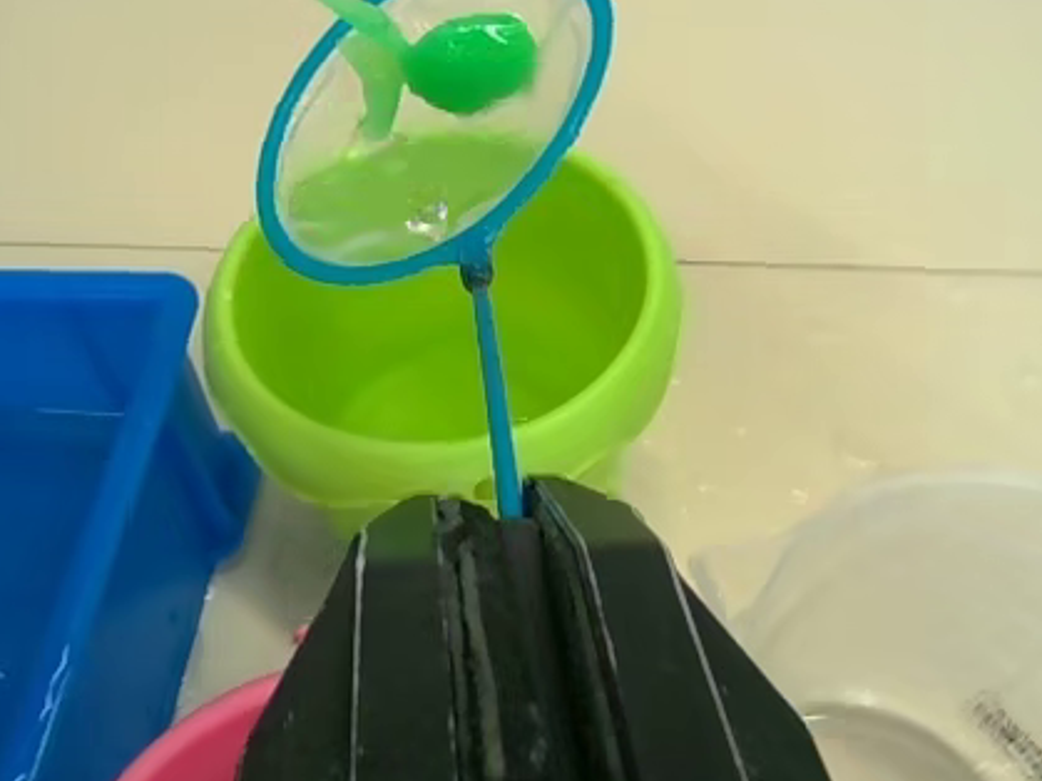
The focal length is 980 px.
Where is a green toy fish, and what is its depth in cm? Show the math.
Location: (466, 63)
Edges: (351, 64), (519, 18)
Apparent size = √((519 − 351)² + (64 − 18)²) = 174 px
True size ≈ 3.3 cm
Depth = focal length × true size / apparent size = 980 × 3.3 / 174 = 18.6 cm
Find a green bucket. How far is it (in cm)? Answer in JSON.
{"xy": [356, 396], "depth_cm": 30.2}
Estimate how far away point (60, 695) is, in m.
0.20
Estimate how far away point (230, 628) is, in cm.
28.4
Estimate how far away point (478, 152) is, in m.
0.18
